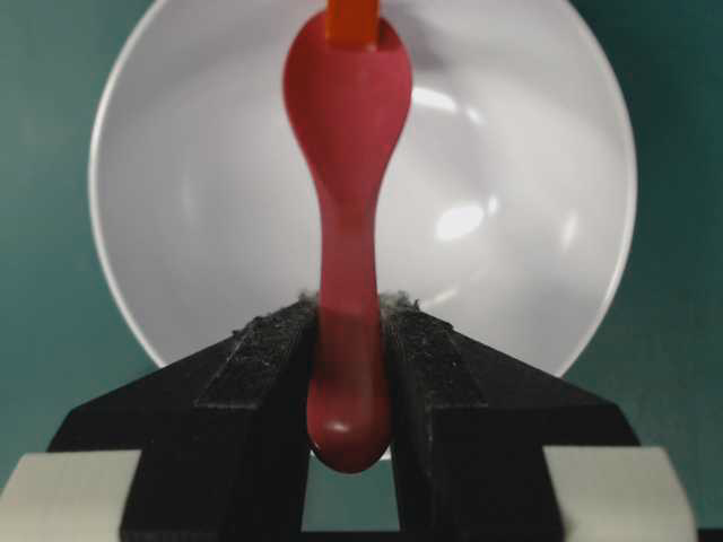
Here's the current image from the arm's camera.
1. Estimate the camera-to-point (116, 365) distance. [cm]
29.7
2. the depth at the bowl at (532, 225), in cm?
24.0
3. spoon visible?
Yes.
